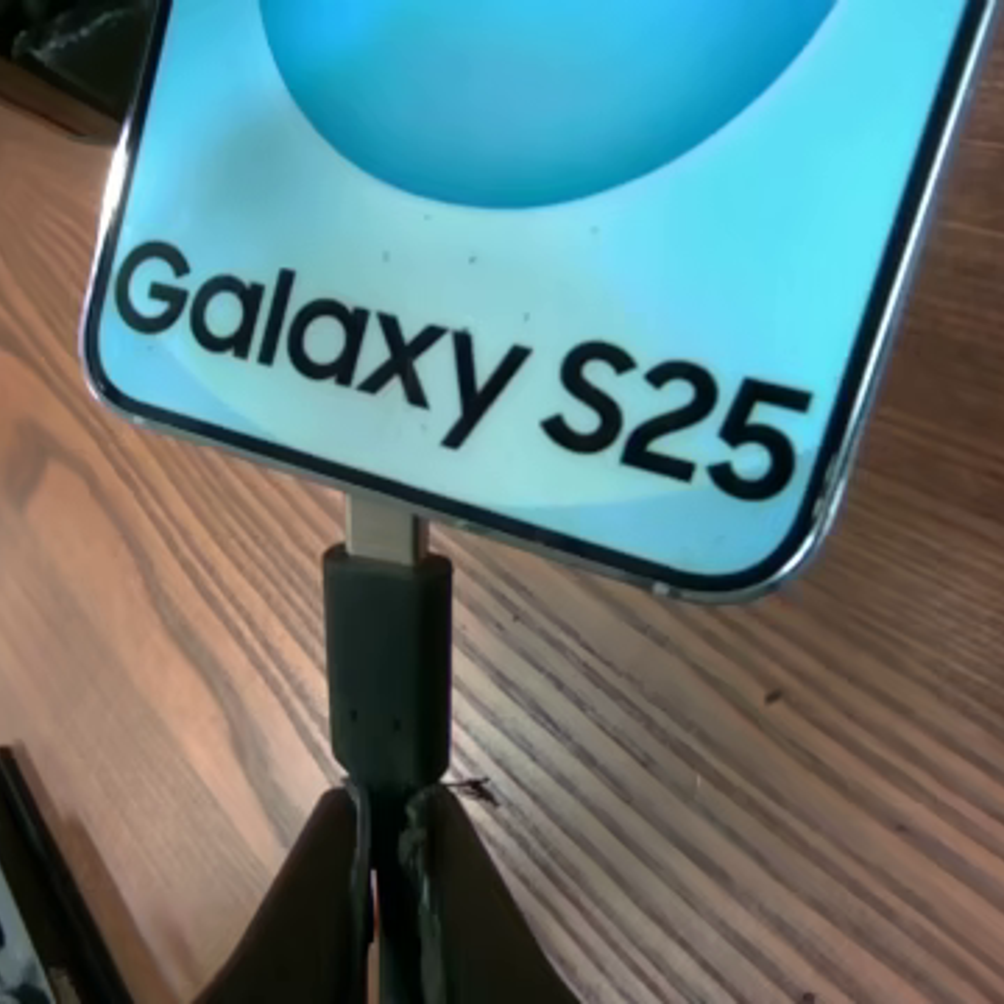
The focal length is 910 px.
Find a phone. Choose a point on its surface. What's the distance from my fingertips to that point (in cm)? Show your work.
Where the fingertips would meet: at (391, 831), depth ≈ 9.5 cm
Phone: at (508, 235), depth ≈ 7.4 cm
Forward = object depth − fingertip depth = 7.4 − 9.5 = -2.1 cm
Right of the fingertips ≈ 1.0 cm
Down from the fingertips ≈ -5.6 cm
Distance = √(forward² + right² + down²) = √((-2.1)² + 1.0² + (-5.6)²) = 6.1 cm
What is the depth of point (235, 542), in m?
0.30
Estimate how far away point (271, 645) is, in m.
0.28
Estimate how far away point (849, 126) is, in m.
0.07
